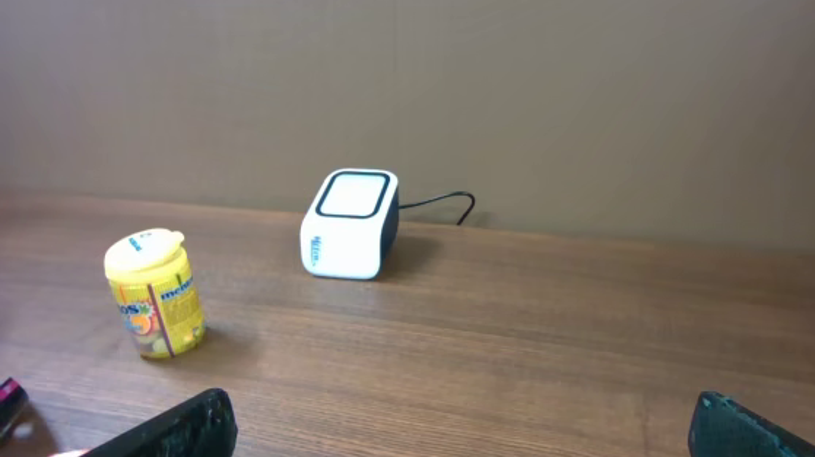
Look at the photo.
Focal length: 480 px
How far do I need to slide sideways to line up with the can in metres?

0.244 metres left

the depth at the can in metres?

0.362 metres

